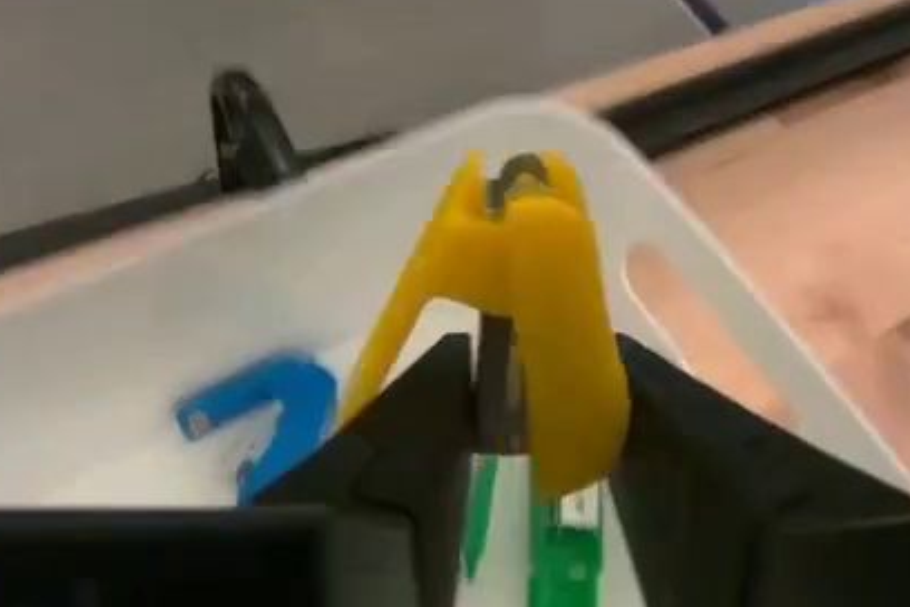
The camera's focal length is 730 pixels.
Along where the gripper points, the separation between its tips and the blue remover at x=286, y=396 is 6.8 centimeters.
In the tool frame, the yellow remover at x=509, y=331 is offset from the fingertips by 0.6 centimeters to the left, 1.5 centimeters up and 1.8 centimeters back.
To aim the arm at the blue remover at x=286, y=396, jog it 5.9 centimeters to the left and 4.9 centimeters down.
